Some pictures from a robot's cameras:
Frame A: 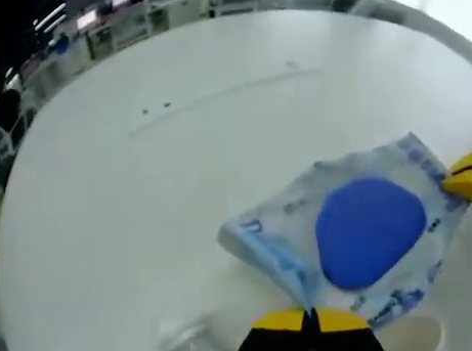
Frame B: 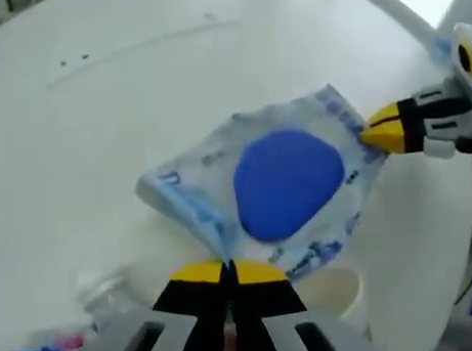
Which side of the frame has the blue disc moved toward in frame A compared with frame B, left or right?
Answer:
Right
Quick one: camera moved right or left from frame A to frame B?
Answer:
Right
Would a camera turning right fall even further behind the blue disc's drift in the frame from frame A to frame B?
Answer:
Yes
